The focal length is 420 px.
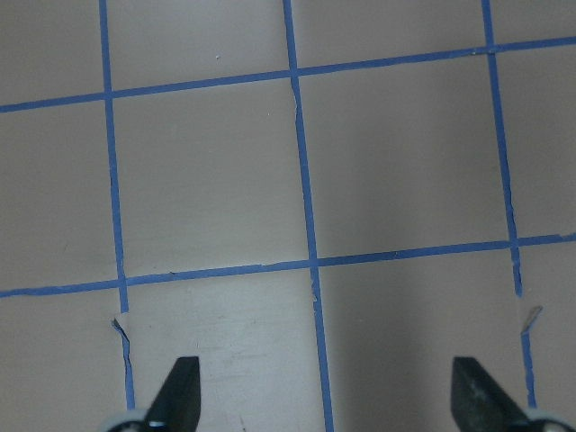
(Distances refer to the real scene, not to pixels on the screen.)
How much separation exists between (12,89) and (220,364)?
0.448m

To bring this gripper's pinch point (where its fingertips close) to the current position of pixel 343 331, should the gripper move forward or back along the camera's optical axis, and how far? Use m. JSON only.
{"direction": "forward", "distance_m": 0.345}

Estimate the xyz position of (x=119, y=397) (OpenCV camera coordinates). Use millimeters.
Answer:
(-215, 227, 517)

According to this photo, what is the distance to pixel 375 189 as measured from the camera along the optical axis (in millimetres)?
511

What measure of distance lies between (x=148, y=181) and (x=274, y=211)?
16.4 cm

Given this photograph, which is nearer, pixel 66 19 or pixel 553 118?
pixel 553 118

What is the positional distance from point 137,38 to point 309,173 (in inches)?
11.17

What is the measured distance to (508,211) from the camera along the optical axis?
501mm

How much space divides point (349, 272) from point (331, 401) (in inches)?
6.19

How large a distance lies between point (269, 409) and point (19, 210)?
0.406 meters

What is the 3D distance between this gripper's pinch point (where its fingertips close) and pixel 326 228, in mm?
355

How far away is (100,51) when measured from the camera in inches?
21.21

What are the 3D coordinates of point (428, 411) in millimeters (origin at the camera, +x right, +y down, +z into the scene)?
(163, 234, 495)

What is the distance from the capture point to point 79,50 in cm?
54.0

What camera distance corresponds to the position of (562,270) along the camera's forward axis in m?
0.494

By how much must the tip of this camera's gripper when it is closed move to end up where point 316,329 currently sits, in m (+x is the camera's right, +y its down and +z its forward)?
(0.018, 0.081, 0.347)

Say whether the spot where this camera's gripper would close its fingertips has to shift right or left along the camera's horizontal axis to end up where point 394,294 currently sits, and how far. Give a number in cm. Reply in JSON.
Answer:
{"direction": "right", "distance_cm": 11.2}

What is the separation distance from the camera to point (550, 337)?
0.491 meters

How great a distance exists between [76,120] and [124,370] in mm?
324

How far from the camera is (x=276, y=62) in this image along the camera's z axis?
1.722 ft

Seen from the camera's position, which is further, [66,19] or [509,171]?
[66,19]

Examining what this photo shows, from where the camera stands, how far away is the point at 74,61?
54.0 cm

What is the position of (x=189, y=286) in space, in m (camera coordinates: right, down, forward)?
(-0.128, 0.089, 0.518)

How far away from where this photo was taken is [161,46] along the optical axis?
1.753 ft
